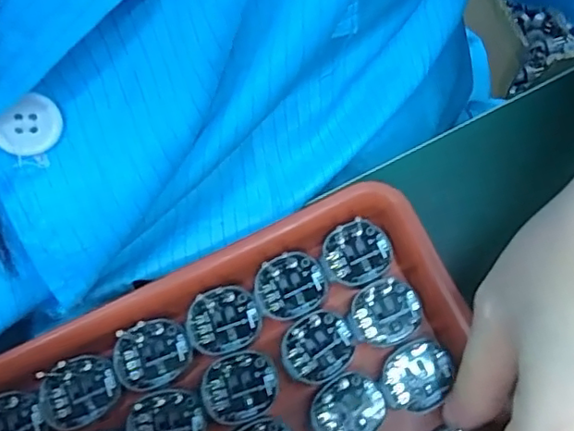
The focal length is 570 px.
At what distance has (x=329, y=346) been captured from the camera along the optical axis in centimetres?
22.5

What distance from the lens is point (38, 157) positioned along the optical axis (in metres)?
0.19

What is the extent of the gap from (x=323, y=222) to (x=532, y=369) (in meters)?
0.11

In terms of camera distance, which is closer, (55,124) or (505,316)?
(505,316)

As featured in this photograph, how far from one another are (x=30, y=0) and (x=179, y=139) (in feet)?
0.18

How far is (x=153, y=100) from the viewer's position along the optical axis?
0.18m

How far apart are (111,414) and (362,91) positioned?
171 millimetres

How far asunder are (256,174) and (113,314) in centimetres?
7.9

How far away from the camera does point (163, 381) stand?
0.750ft

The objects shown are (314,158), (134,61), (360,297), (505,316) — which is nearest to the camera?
(505,316)

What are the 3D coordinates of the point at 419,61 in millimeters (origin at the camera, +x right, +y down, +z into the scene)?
(65, -76, 271)

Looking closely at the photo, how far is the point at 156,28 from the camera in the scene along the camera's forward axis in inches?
6.95

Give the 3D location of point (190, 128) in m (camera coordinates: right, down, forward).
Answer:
(-0.030, -0.028, 0.184)

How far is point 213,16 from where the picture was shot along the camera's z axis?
0.540ft

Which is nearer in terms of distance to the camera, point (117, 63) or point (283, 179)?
point (117, 63)

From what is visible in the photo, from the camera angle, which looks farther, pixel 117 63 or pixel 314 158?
pixel 314 158

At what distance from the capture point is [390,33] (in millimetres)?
242

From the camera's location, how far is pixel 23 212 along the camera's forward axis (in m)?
0.19

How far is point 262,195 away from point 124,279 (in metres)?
0.07

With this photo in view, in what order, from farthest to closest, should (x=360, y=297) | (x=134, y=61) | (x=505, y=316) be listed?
(x=360, y=297)
(x=134, y=61)
(x=505, y=316)

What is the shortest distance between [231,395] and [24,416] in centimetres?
7.9

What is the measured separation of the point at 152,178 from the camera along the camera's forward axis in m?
0.19

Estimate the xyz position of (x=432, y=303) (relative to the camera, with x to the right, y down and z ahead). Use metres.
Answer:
(0.058, 0.035, 0.224)
